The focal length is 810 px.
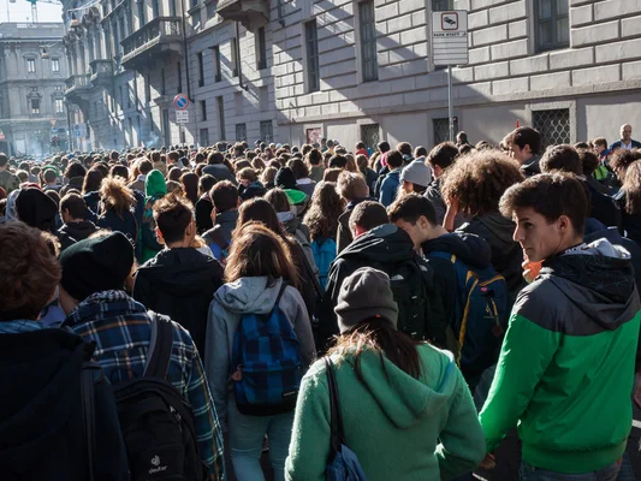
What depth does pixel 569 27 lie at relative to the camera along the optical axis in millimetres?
15766

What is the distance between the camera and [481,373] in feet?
14.6

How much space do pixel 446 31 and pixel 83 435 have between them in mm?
9818

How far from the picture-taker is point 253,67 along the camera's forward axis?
31.4 m

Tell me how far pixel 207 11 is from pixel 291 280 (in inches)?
1344

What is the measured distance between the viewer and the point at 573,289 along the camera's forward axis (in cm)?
286

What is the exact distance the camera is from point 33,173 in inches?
666

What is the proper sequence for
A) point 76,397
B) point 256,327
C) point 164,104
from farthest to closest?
point 164,104 > point 256,327 > point 76,397

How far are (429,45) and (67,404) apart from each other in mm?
18453

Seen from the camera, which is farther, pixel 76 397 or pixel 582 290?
pixel 582 290

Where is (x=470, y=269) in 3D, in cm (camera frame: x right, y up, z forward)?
(79, -15, 424)

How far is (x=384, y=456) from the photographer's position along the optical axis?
104 inches

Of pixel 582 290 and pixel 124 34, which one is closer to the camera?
pixel 582 290

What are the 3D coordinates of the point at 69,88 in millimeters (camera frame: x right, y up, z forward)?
(-23398, 14162, 74771)

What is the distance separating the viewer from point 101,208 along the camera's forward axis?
8.10 meters

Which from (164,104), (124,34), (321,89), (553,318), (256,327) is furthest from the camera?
(124,34)

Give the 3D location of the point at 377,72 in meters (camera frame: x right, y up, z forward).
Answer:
(1.61, 4.78, 22.98)

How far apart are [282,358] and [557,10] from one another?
1405 centimetres

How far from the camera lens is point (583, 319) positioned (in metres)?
2.86

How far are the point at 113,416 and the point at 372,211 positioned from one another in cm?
248

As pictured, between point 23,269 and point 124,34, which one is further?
point 124,34

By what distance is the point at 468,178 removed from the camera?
4.72 meters

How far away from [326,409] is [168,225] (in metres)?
2.29
